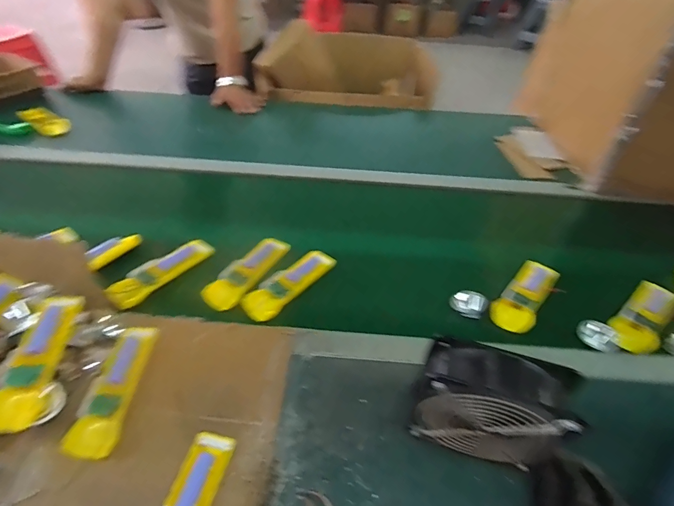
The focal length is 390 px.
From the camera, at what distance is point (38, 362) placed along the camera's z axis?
1.361 feet

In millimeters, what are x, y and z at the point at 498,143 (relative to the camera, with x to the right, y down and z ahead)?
(378, -255, 899)

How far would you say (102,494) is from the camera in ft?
1.268

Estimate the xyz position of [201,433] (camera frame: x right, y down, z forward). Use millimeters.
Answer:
(-150, 199, 426)

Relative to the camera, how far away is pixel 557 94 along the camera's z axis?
1.120 meters

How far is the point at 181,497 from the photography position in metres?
0.368

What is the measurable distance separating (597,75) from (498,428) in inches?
40.32

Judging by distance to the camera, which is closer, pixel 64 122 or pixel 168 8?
pixel 64 122

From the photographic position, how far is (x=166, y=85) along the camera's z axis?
140.4cm

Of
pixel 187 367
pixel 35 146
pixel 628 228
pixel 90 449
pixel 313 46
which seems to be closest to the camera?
pixel 90 449

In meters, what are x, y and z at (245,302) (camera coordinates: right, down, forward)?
(-0.134, 0.072, 0.565)

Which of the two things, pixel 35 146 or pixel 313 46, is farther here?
pixel 313 46

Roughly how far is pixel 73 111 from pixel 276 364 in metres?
0.962

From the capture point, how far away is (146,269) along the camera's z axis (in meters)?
0.591

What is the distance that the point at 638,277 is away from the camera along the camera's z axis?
604 mm

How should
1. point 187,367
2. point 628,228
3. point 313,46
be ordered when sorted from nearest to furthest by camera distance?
1. point 187,367
2. point 628,228
3. point 313,46

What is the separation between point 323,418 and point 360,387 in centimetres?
6.5

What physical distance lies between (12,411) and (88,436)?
0.075 metres

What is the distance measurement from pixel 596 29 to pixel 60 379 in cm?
136.5

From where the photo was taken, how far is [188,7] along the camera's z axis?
125.6 centimetres

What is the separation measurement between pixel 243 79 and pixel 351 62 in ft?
1.475

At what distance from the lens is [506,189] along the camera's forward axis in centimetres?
75.3

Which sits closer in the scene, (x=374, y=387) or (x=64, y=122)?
(x=374, y=387)
